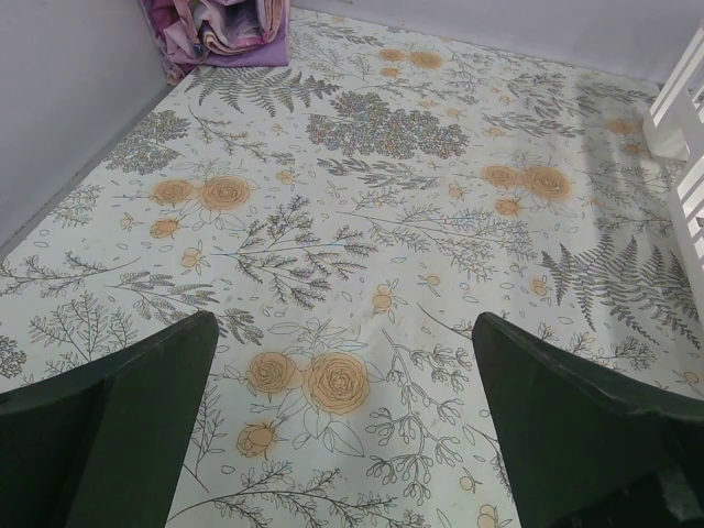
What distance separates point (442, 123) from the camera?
42.2 cm

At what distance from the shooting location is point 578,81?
1.614 ft

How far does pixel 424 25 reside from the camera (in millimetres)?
544

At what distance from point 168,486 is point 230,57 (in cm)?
44.6

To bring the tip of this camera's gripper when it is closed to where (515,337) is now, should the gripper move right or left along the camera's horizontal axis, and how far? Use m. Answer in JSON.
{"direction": "right", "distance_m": 0.049}

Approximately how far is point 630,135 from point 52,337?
53.2 cm

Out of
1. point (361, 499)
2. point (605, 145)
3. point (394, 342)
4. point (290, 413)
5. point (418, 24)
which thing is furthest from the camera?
point (418, 24)

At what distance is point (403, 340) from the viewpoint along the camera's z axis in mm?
276

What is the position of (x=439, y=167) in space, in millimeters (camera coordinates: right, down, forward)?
(76, -91, 381)

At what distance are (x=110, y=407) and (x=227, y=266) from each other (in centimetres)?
21.9

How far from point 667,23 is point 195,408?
625 millimetres

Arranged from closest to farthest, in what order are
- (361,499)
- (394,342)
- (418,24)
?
(361,499)
(394,342)
(418,24)

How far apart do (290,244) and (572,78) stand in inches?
16.07

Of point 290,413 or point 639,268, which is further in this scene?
point 639,268

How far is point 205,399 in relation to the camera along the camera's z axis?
9.57 inches

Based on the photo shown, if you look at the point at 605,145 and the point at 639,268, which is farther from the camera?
the point at 605,145

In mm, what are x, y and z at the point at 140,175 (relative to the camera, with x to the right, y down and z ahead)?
(-175, -78, 348)

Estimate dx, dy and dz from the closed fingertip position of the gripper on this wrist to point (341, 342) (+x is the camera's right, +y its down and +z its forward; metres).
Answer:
(-0.004, 0.027, 0.122)

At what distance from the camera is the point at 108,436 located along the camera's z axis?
0.09m

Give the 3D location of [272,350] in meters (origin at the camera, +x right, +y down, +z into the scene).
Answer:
(-0.051, 0.049, 0.265)

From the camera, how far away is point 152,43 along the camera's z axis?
0.44 metres

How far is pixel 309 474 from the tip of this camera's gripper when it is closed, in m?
0.12

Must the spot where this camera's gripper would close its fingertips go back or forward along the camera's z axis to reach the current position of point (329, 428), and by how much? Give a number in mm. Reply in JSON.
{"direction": "forward", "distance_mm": 90}

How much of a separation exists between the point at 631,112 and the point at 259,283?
44.3 centimetres

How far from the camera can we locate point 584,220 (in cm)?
35.5

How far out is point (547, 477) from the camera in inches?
3.83

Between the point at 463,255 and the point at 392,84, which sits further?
the point at 392,84
